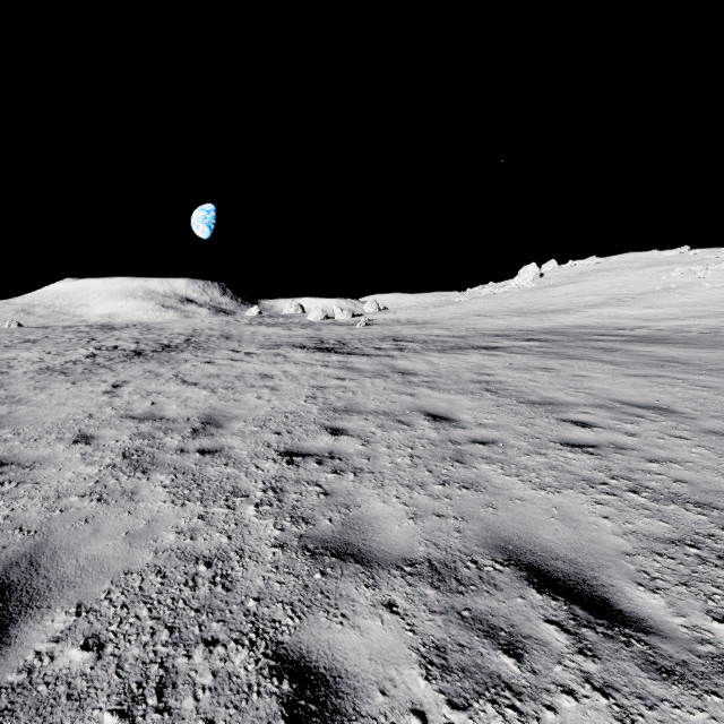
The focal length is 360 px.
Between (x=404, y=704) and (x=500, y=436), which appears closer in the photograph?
(x=404, y=704)

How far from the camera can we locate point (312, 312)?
50.2m

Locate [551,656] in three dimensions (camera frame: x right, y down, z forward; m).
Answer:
(1.14, 1.78, 2.19)

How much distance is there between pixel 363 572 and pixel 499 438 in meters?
3.48

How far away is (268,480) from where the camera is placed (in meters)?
4.43

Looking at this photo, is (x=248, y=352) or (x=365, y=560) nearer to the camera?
(x=365, y=560)

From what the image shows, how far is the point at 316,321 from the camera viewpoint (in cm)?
4747

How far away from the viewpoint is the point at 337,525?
3506mm

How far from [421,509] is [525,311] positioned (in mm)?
34093

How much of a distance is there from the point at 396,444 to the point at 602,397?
507 cm

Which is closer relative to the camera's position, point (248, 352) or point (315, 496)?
point (315, 496)

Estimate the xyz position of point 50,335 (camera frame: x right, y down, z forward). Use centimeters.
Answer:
(-2763, -236, 3209)

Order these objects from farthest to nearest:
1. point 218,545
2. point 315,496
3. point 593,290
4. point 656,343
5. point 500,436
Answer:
point 593,290 > point 656,343 > point 500,436 > point 315,496 > point 218,545

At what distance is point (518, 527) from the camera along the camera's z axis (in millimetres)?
3418

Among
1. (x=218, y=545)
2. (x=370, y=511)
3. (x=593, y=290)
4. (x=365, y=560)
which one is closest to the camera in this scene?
(x=365, y=560)

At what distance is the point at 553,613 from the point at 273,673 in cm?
187

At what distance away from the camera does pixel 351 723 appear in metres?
1.85

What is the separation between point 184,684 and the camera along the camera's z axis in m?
2.04

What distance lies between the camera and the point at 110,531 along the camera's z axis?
347cm

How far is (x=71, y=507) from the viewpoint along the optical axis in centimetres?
390

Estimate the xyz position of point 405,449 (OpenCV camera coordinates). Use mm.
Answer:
(632, 1271, 5250)

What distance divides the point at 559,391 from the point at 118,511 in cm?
832

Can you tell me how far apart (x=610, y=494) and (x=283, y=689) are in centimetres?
372
